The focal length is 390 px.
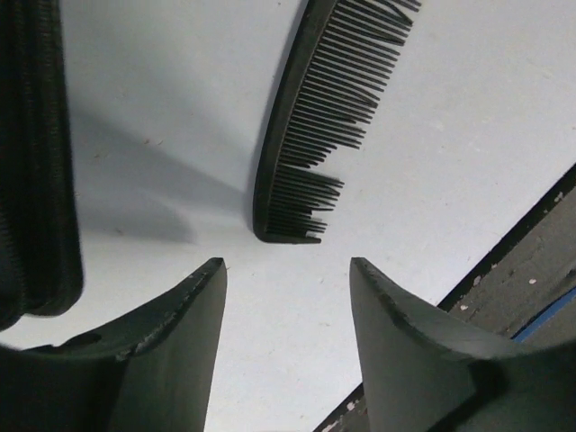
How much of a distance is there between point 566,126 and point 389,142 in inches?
3.05

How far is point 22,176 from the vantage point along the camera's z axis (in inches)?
3.57

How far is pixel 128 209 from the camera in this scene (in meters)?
0.147

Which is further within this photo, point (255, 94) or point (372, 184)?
point (372, 184)

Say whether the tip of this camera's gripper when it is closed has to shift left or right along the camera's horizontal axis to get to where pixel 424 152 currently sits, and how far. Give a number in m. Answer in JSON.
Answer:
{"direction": "right", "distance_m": 0.055}

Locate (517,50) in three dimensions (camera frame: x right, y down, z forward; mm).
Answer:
(83, -60, 138)

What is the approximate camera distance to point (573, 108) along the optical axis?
0.154 m

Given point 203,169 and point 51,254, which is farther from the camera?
point 203,169

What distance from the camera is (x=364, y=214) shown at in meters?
0.166

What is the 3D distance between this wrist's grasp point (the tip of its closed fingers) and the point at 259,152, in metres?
0.044

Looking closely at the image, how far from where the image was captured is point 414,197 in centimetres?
16.6

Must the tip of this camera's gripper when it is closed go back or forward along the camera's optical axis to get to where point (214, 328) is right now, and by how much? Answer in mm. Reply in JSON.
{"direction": "back", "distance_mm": 24}

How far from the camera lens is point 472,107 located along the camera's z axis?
147mm

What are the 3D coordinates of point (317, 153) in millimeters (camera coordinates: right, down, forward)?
(11, -24, 147)

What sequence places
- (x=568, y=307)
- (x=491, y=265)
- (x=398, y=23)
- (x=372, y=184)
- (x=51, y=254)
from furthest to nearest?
(x=568, y=307), (x=491, y=265), (x=372, y=184), (x=398, y=23), (x=51, y=254)

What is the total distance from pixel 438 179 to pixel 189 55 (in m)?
0.109

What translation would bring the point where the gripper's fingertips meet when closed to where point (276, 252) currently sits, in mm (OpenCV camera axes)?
(-5, -3, 20)

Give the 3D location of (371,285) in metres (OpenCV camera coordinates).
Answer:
(0.023, 0.020, 0.109)

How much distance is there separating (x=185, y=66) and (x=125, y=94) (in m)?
0.022

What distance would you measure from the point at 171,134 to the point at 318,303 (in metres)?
0.107

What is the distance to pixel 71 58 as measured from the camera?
0.385 ft

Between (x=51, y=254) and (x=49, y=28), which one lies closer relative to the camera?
(x=49, y=28)

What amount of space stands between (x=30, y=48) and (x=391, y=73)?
0.107m

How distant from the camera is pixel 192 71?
0.125m

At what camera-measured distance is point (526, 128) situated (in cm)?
15.6

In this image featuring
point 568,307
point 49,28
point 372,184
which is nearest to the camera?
point 49,28

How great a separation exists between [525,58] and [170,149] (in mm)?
133
